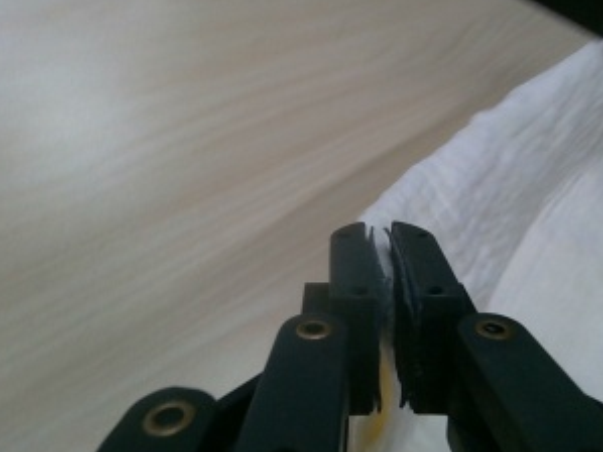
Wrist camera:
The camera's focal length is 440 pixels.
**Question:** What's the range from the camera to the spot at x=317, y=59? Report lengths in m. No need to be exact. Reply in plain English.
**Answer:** 0.30 m, roughly.

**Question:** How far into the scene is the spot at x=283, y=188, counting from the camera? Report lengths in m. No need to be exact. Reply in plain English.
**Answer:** The camera is 0.22 m from the spot at x=283, y=188.

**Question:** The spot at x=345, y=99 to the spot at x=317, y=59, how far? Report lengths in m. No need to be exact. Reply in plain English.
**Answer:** Roughly 0.05 m.

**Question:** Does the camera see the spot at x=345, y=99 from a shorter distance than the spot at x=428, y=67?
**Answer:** Yes

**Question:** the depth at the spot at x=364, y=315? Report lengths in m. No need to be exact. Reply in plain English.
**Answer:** I'd say 0.08 m.

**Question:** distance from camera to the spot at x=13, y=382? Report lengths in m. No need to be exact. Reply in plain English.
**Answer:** I'd say 0.14 m.

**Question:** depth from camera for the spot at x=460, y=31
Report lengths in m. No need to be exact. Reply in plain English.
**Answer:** 0.39 m, roughly.

